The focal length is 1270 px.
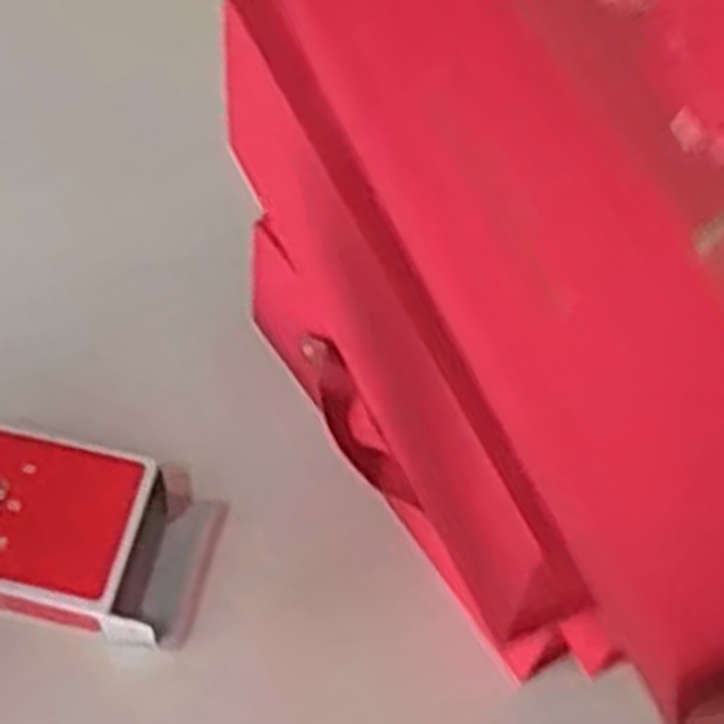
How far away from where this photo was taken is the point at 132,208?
78.9cm

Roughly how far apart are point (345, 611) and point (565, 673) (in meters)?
0.12

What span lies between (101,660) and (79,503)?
3.18 inches

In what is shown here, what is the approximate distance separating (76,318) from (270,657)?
10.03 inches

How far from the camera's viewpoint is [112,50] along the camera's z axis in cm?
81.5

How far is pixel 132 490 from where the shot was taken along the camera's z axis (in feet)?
2.11

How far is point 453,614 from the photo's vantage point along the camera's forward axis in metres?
0.66

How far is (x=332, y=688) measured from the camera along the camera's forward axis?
0.64 m

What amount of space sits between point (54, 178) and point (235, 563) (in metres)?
0.28

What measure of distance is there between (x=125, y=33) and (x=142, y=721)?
433mm

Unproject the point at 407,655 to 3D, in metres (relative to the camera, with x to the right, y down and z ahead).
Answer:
(0.024, 0.153, 0.649)

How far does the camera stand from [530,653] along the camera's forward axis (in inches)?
25.48

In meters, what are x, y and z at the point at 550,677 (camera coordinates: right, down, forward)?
(0.097, 0.163, 0.641)

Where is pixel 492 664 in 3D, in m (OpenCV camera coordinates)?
(0.067, 0.157, 0.644)

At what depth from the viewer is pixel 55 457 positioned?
0.65 meters

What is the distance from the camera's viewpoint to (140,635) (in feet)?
2.05

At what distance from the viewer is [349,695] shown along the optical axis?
2.086ft
